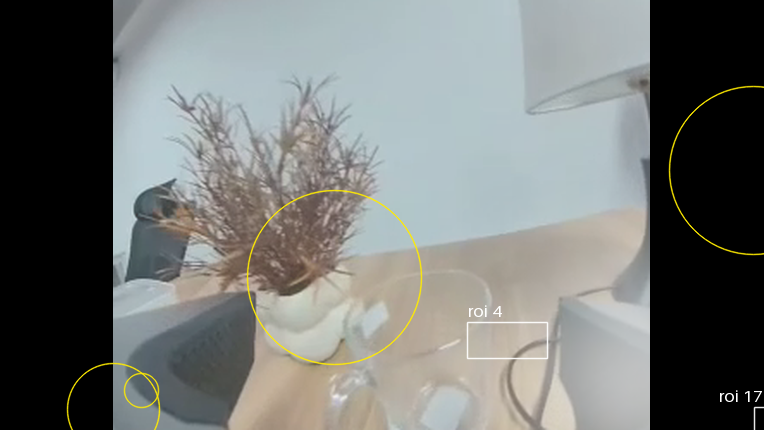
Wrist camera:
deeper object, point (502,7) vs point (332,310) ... Point (502,7)
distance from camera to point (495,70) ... 72.7 cm
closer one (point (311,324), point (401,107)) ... Point (311,324)
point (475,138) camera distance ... 82.1 cm
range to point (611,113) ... 62.9 cm
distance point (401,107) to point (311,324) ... 82.3 cm
